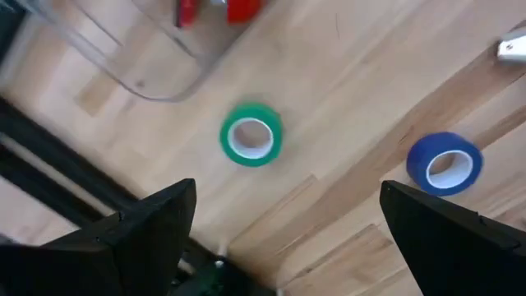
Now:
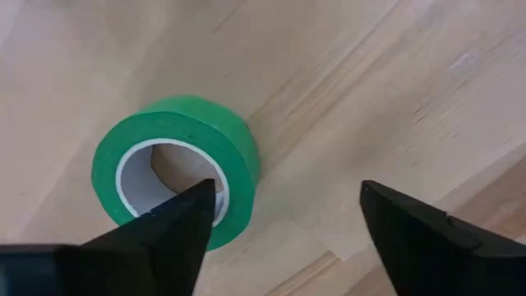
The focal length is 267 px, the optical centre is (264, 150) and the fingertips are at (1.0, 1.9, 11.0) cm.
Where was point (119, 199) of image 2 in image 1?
[229, 144]
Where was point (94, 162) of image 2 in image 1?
[220, 127]
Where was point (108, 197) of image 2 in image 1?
[224, 143]
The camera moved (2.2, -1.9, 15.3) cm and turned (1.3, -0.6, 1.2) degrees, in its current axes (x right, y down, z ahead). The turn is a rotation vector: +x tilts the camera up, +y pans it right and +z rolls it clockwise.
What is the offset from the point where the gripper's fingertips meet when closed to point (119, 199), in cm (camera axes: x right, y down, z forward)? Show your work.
Match in image 1: (229, 144)
Lens distortion: small
With the camera's turn undone = (229, 144) rotated by (-1.3, 0.6, -1.2) degrees = (232, 151)
Shift in x = 232 - 119 = 113 px
Pixels from centre = 232 - 264 = -32 px
Depth = (focal length · move right - pixels from centre · move ahead) / shift = (267 · 2.2 - (-32) · 15.3) / 113 = (587.4 - (-489.6)) / 113 = 1077 / 113 = 9.5 cm
Right of the camera = (x - centre x) · depth / focal length = (119 - 264) · 9.5 / 267 = -5.2 cm
Down from the camera = (y - centre y) · depth / focal length = (199 - 150) · 9.5 / 267 = 1.7 cm
Offset = (right, down, depth) - fingertips = (-5.2, 1.7, 9.5) - (1.0, 1.9, 11.0) = (-6.2, -0.2, -1.5) cm
Between the fingers? no
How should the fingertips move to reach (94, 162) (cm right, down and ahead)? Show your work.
Match in image 1: (220, 127)
Lens distortion: small
With the camera's turn undone = (220, 127) rotated by (-1.3, 0.6, -1.2) degrees = (223, 134)
Shift in x = 223 - 94 = 129 px
Pixels from centre = 223 - 264 = -41 px
Depth = (focal length · move right - pixels from centre · move ahead) / shift = (267 · 2.2 - (-41) · 15.3) / 129 = (587.4 - (-627.3)) / 129 = 1214.7 / 129 = 9.4 cm
Right of the camera = (x - centre x) · depth / focal length = (94 - 264) · 9.4 / 267 = -6.0 cm
Down from the camera = (y - centre y) · depth / focal length = (162 - 150) · 9.4 / 267 = 0.4 cm
Offset = (right, down, depth) - fingertips = (-6.0, 0.4, 9.4) - (1.0, 1.9, 11.0) = (-7.0, -1.5, -1.6) cm
Between the fingers? no
